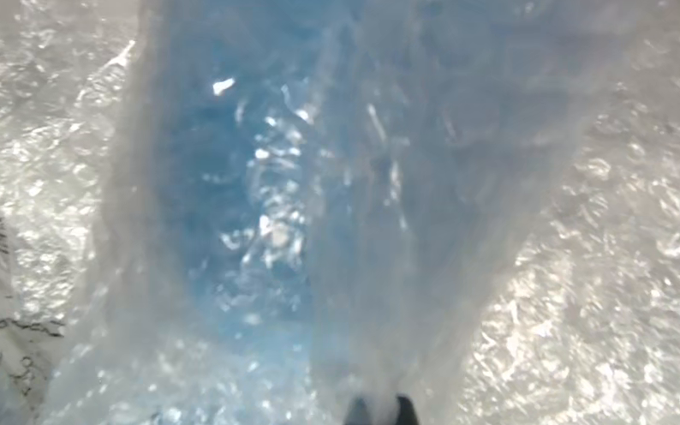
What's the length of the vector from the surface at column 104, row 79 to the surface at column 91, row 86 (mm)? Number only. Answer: 7
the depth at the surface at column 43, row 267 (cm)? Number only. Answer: 24.9
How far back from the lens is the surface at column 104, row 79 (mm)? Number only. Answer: 214
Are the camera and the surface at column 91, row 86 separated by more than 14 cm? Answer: Yes.
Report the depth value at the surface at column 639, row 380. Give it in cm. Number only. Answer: 17.7
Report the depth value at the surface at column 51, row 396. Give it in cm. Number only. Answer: 26.7
